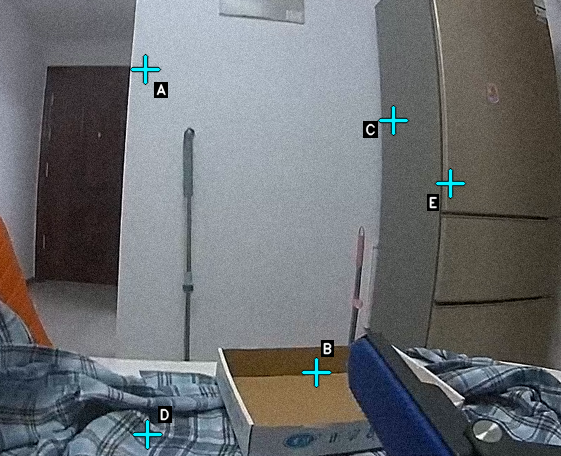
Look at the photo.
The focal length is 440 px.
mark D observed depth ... 377 mm
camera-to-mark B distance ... 569 mm
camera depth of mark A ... 1472 mm
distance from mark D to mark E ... 1059 mm
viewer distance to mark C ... 1544 mm
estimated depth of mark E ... 1186 mm
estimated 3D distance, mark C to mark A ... 916 mm
